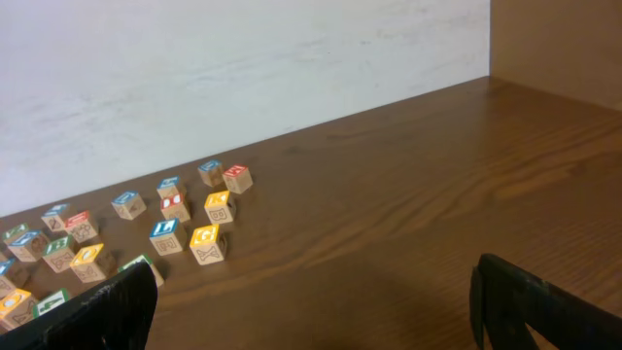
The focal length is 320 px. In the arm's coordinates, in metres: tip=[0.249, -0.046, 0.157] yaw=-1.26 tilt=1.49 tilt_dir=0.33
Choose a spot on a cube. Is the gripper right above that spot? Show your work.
Cube: at (169, 237)
Spot straight below the gripper: below the image
Offset right in the image ≈ -0.196 m
Offset up in the image ≈ 0.220 m
Image right, in the arm's axes = (cos(yaw), sin(yaw)) = (cos(-1.26), sin(-1.26)) = (0.306, -0.952)
Image up, in the arm's axes = (-sin(yaw), cos(yaw)) = (0.952, 0.306)
Move = offset right × image right + offset up × image up = -0.196 × (0.306, -0.952) + 0.220 × (0.952, 0.306) = (0.149, 0.254) m
Target = tip + move = (0.249, -0.046) + (0.149, 0.254) = (0.398, 0.208) m
Length of the move = √(0.149² + 0.254²) = 0.294 m
Lined up (within 0.02 m)? 0.294 ≥ 0.02, so no
